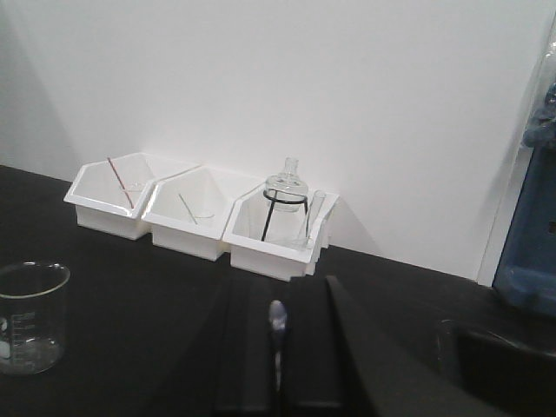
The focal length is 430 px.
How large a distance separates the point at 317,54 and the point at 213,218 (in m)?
0.41

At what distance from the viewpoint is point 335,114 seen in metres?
0.85

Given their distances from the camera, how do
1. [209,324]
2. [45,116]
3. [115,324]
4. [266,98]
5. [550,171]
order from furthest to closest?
[45,116] → [266,98] → [550,171] → [115,324] → [209,324]

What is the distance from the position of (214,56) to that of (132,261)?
1.477 ft

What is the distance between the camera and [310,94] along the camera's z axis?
0.86 metres

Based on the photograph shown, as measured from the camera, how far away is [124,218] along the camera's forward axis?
793mm

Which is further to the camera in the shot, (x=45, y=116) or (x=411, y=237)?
(x=45, y=116)

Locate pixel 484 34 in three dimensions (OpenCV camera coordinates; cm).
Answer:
(35.9, -28.1, 75.0)

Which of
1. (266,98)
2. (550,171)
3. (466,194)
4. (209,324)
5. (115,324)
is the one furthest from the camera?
(266,98)

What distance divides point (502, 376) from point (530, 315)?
0.456 ft

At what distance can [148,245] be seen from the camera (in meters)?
0.80

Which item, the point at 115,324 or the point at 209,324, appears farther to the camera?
the point at 115,324

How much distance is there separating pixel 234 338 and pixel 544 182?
2.663ft

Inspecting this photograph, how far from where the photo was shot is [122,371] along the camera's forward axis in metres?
0.49

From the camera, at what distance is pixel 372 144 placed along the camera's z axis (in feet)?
2.78

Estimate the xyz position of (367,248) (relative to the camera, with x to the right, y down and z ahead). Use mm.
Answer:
(189, 112, 901)

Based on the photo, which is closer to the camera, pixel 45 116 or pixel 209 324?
pixel 209 324

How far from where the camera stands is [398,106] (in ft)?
2.68

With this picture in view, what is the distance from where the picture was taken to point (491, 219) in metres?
0.82

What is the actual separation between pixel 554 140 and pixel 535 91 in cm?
11.8

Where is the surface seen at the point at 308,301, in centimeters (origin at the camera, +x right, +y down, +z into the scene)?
(0.7, 2.5, 10.2)

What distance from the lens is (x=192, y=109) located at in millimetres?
938

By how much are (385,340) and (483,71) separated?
0.80m
